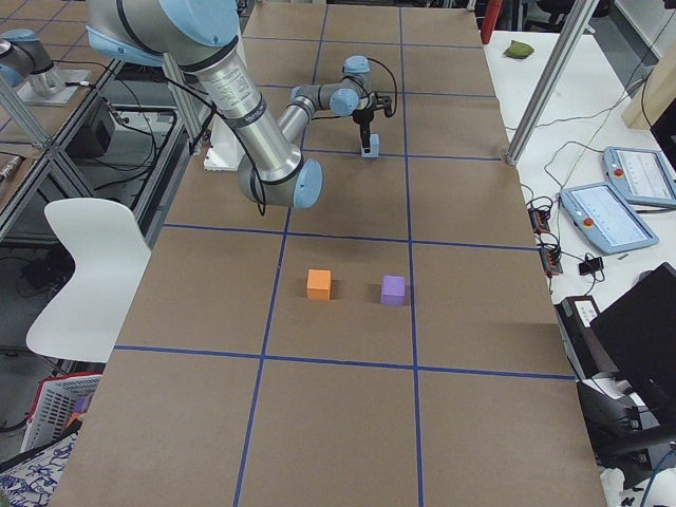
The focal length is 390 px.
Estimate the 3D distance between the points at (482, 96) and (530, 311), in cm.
100.0
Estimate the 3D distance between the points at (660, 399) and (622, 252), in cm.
60.1
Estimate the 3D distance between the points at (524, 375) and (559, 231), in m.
0.622
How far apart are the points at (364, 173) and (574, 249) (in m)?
0.767
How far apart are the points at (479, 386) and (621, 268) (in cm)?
72.6
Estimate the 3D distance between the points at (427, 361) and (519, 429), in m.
0.253
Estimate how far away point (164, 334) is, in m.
1.052
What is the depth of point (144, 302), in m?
1.102
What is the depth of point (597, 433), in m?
0.990
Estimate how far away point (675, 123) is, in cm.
181.6
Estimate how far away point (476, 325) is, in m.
1.069
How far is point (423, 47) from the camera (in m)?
1.905
